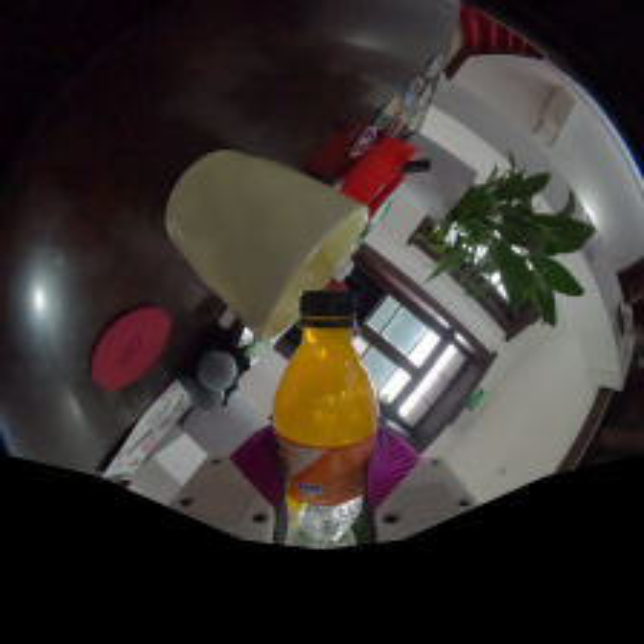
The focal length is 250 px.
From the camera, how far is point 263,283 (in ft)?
0.317

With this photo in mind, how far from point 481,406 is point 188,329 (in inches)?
152.82

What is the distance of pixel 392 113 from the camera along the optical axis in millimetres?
249

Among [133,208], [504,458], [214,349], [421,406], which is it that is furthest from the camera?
[421,406]

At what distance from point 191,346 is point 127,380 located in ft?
0.336

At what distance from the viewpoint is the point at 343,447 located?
10.2 centimetres

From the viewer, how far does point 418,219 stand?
291.3 cm

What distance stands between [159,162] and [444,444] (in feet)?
13.176

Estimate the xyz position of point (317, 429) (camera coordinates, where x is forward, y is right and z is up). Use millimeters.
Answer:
(102, -3, -48)

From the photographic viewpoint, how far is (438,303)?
3120mm

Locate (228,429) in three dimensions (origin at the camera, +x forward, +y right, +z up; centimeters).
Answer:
(43.0, -18.4, -21.2)

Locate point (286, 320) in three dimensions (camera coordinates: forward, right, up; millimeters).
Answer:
(160, -24, 0)

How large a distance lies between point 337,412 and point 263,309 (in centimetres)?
5.4

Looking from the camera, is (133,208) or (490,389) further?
(490,389)

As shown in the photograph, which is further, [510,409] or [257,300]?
[510,409]

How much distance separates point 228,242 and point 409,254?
11.168ft

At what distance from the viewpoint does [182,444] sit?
40.33 inches

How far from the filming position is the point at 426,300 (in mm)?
3146

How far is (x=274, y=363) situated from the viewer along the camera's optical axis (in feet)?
10.626

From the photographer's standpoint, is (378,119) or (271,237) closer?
(271,237)

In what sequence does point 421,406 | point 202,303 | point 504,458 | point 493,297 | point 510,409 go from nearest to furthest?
point 202,303, point 504,458, point 510,409, point 493,297, point 421,406

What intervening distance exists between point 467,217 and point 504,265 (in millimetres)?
130

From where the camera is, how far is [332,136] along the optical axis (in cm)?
20.1
